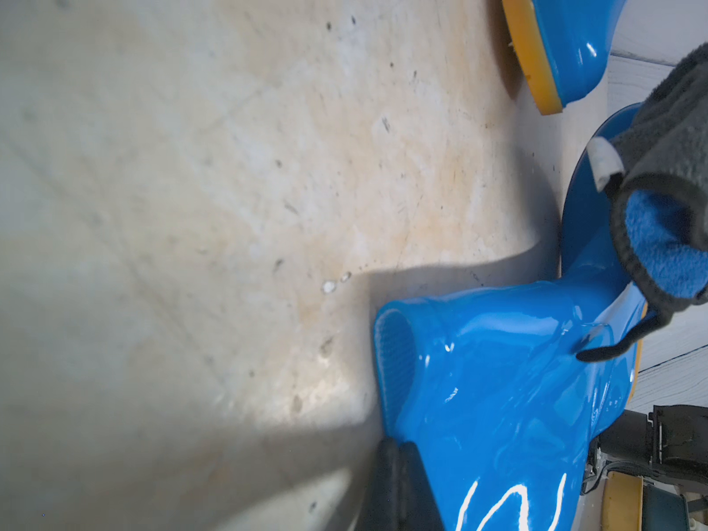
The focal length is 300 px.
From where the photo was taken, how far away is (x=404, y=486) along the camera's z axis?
0.226ft

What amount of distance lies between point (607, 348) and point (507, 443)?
0.072 metres

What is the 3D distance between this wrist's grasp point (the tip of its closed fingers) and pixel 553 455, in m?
0.110

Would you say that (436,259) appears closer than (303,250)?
No

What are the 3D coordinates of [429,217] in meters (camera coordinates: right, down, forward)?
(0.028, -0.016, 0.107)

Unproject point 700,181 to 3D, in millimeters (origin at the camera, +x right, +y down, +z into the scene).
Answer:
(131, -30, 99)

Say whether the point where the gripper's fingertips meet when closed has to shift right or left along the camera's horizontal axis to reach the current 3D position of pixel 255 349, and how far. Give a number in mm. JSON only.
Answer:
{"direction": "left", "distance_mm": 31}

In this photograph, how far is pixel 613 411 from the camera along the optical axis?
0.671 ft

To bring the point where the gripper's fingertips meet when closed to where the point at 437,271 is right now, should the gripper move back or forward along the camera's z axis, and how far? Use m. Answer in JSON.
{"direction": "forward", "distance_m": 0.019}

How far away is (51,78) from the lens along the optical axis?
45mm

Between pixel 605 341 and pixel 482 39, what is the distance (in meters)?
0.157

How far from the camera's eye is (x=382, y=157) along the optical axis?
0.089 meters

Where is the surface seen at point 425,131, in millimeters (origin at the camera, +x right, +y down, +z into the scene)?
(26, -44, 105)

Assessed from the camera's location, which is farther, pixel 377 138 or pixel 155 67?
pixel 377 138

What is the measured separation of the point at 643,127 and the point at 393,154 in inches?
4.97

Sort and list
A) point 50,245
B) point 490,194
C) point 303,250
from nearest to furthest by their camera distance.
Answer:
point 50,245
point 303,250
point 490,194

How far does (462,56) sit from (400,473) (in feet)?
0.475

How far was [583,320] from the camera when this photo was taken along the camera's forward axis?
0.129 m

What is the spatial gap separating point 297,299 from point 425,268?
5.3cm

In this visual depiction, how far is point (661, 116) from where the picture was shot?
121mm

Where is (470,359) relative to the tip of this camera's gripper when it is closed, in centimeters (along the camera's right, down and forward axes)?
(2.8, -2.5, 0.0)

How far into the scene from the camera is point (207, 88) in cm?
5.8

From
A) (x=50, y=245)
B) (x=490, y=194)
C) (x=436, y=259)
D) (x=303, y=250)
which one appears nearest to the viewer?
(x=50, y=245)

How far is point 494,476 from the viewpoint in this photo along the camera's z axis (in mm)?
115

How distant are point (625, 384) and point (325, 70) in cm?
28.7

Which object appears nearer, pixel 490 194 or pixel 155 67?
pixel 155 67

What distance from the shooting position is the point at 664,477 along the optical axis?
0.304 meters
